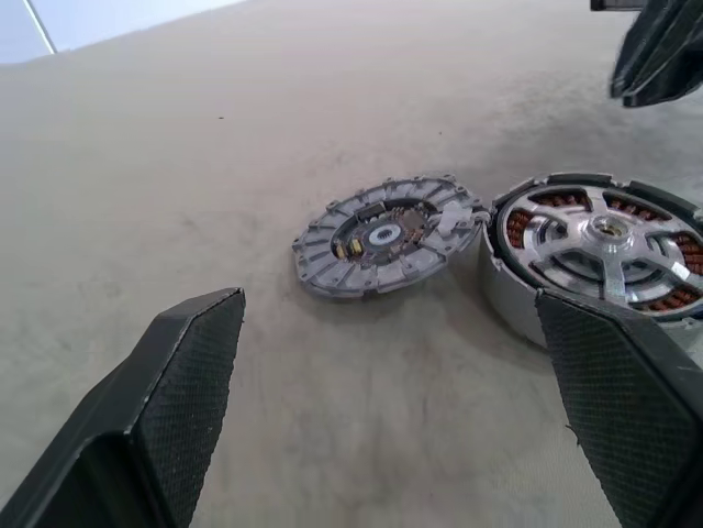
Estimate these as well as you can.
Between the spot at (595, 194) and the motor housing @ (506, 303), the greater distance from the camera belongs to the spot at (595, 194).
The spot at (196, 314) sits 79 mm from the camera.
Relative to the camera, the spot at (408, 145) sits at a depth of 281 mm.
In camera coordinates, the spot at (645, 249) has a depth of 161 mm.
